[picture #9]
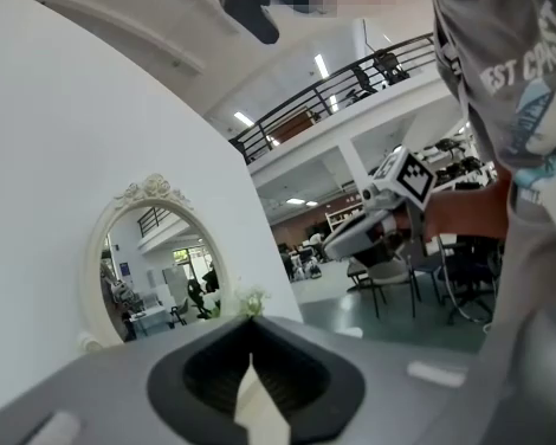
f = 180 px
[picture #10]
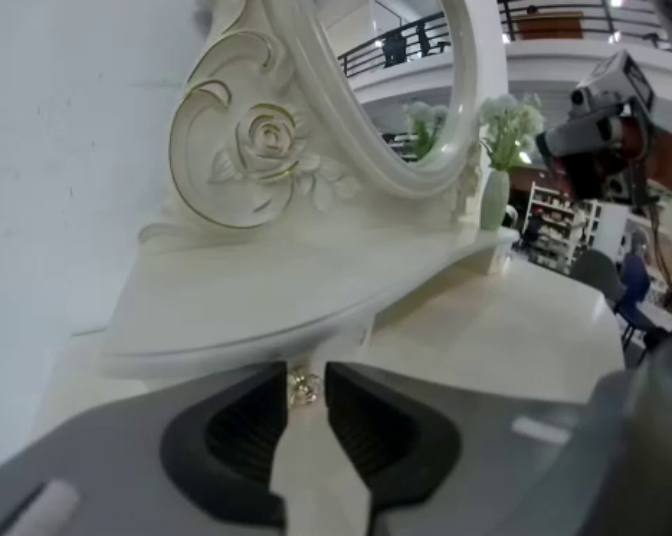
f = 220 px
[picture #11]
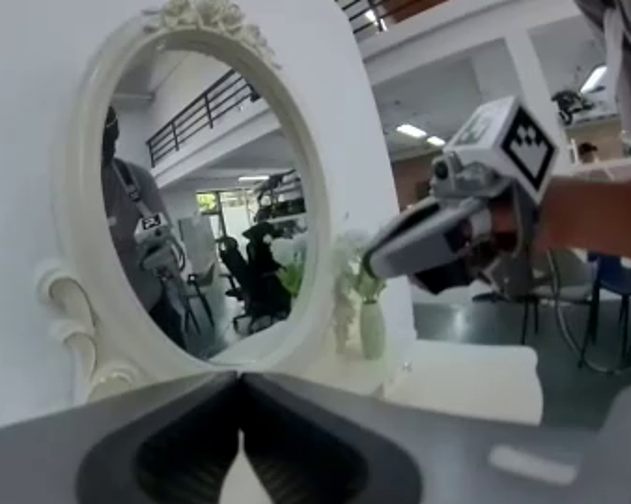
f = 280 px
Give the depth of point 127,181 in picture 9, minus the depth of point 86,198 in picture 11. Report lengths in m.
0.2 meters
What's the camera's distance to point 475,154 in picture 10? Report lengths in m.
0.4 meters
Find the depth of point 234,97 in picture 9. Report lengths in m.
3.5 meters
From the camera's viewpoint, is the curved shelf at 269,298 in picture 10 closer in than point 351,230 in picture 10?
yes
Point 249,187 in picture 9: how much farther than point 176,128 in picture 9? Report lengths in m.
0.6 meters
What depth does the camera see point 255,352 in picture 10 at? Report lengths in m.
0.1 meters
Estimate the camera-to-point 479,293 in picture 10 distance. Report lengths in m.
0.4 meters
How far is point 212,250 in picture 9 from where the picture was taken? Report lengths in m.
0.7 meters
